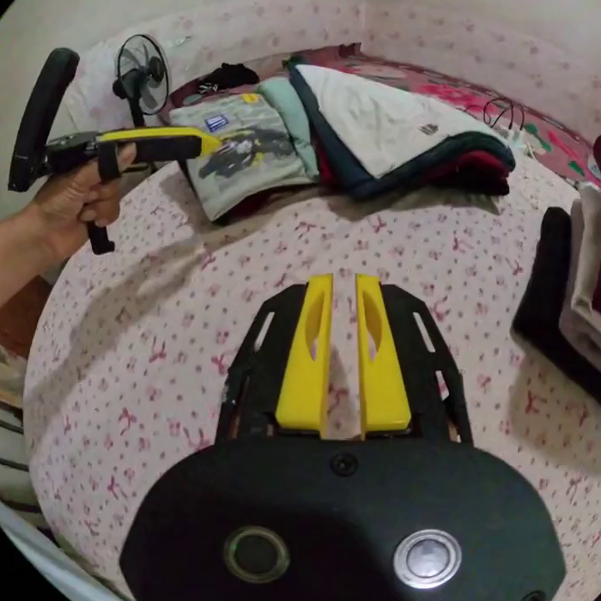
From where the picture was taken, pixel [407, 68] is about 107 cm away.
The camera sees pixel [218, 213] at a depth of 28 cm.
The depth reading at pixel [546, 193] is 28 cm.
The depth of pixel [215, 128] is 28 cm.
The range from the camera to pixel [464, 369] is 19 cm.
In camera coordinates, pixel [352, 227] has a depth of 29 cm.
